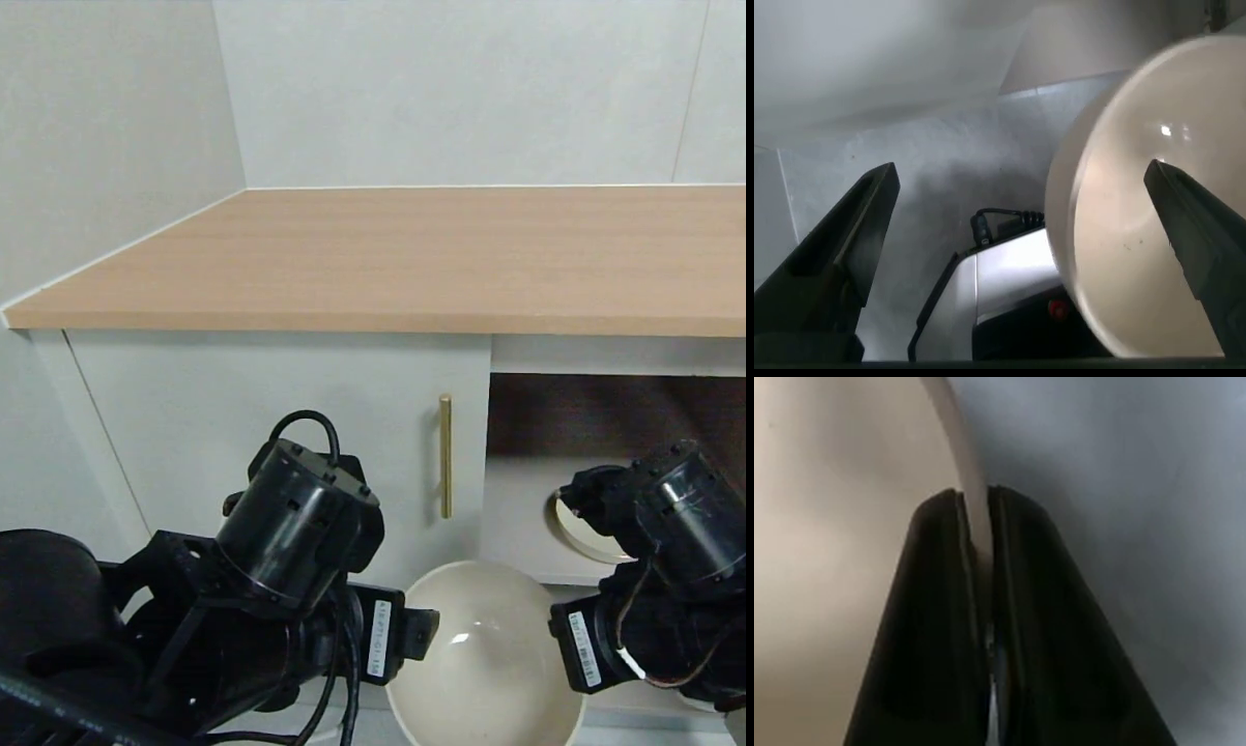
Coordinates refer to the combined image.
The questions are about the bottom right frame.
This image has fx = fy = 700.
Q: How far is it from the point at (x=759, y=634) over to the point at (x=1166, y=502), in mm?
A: They're about 548 millimetres apart.
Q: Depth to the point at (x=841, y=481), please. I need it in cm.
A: The camera is 15.6 centimetres from the point at (x=841, y=481).
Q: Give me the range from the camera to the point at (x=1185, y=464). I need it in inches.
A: Looks like 25.3 inches.
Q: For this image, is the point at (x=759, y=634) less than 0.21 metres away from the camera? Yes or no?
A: yes
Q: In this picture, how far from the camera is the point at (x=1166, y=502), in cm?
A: Close to 66.8 centimetres.
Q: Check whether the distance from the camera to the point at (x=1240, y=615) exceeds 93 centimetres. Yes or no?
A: no
